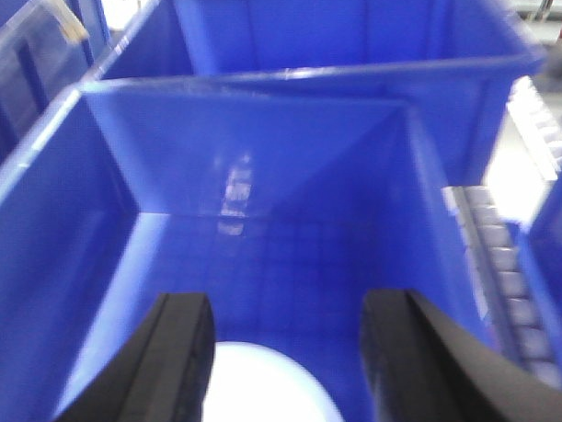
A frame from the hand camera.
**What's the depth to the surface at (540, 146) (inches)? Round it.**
The surface at (540, 146) has a depth from the camera of 28 in.

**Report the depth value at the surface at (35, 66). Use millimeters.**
The distance from the camera to the surface at (35, 66) is 599 mm.

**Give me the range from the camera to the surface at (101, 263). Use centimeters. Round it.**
In camera coordinates, the surface at (101, 263) has a depth of 50 cm.

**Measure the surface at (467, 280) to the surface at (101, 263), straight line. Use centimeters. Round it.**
From the surface at (467, 280) to the surface at (101, 263) it is 38 cm.

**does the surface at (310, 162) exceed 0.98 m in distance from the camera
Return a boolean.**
false

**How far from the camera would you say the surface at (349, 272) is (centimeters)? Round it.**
The estimated depth of the surface at (349, 272) from the camera is 51 cm.

